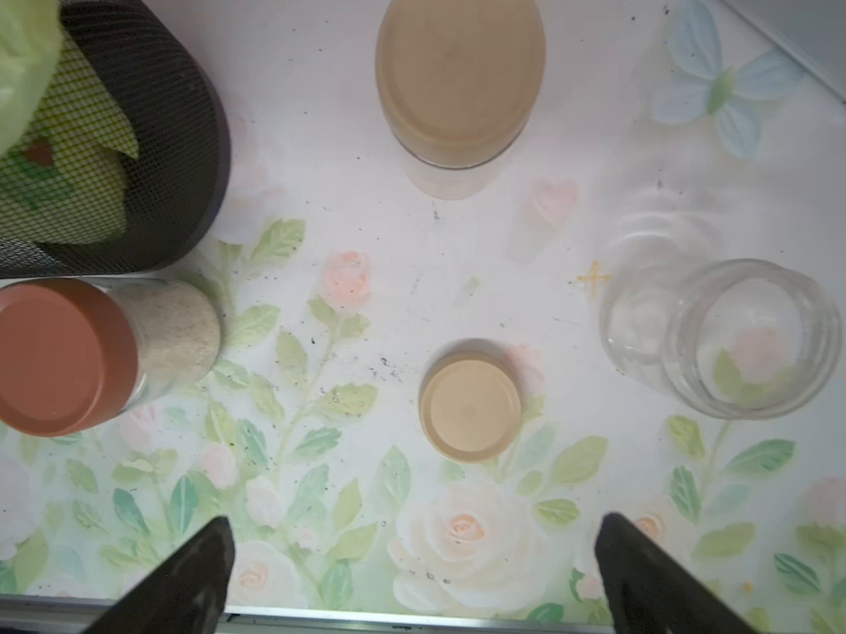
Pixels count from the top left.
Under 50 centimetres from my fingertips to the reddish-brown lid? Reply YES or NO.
YES
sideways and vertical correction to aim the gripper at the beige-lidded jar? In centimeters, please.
right 2 centimetres; up 11 centimetres
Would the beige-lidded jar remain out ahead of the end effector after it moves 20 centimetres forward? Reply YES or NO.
NO
